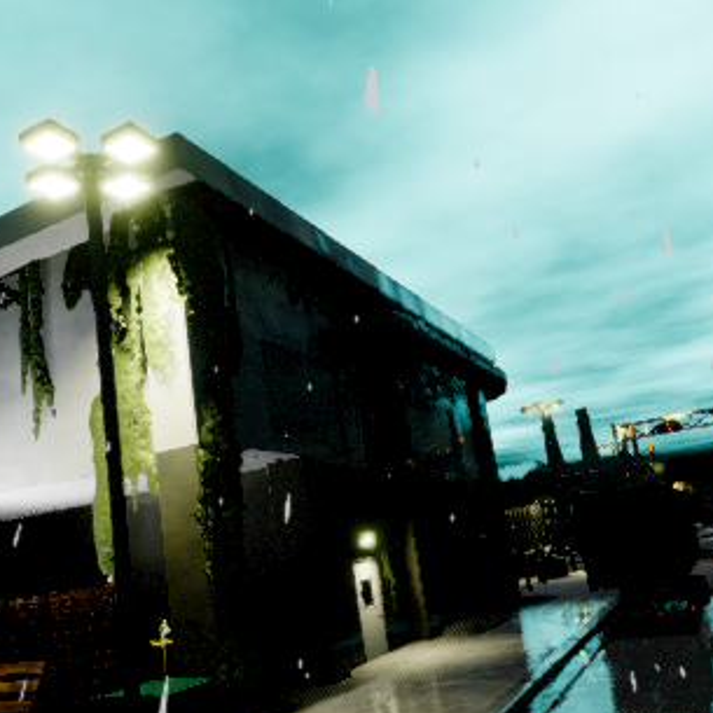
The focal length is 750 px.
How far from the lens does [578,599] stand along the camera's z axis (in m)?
27.3

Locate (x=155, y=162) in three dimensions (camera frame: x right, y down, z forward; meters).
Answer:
(-3.80, -3.59, 14.01)

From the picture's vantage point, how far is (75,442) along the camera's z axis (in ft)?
49.3

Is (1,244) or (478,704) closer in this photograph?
(478,704)

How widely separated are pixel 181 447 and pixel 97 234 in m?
3.96

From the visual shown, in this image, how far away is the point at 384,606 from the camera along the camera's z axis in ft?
64.8

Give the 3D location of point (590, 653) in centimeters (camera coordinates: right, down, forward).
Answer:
(520, 672, 1685)

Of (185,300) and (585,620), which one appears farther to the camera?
(585,620)

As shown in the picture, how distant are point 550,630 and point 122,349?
13.5 m

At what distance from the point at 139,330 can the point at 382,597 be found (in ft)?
32.7

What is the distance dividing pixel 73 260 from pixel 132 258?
7.30 ft

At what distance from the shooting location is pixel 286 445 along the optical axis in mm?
16063

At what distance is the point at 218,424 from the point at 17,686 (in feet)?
17.9

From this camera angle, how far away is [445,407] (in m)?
29.1

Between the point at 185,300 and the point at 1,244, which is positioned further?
the point at 1,244

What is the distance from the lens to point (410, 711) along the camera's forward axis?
39.7 ft

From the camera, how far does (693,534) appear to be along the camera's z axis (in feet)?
87.9

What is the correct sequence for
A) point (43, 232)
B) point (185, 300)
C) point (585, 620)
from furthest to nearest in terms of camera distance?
point (585, 620) → point (43, 232) → point (185, 300)

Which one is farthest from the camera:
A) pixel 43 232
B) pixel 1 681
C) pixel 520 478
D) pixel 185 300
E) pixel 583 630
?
pixel 520 478

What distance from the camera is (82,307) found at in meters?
15.6

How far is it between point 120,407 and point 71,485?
2.90 meters

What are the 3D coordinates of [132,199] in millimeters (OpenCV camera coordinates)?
(-4420, -3015, 14535)

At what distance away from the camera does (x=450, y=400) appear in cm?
2968
